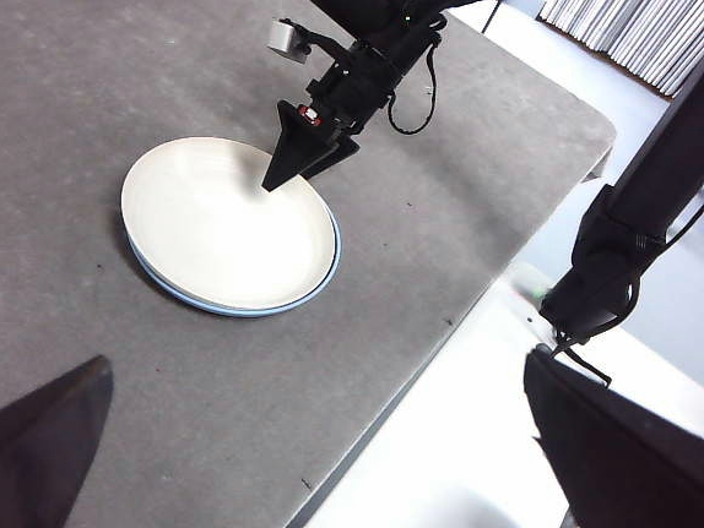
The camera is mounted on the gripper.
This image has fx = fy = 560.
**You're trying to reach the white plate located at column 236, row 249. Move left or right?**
The white plate lies to the gripper's left.

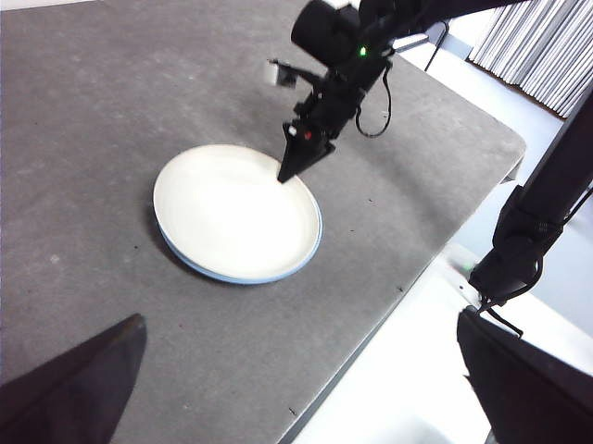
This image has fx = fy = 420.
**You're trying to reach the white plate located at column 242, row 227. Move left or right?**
The white plate lies to the gripper's left.

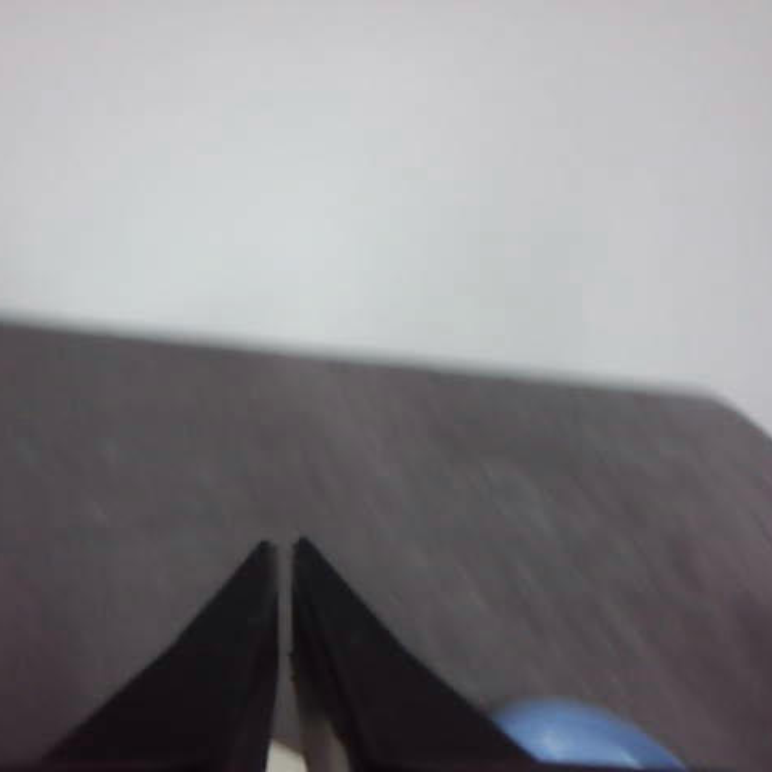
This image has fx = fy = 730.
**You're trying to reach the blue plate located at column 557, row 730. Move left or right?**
The blue plate lies to the gripper's right.

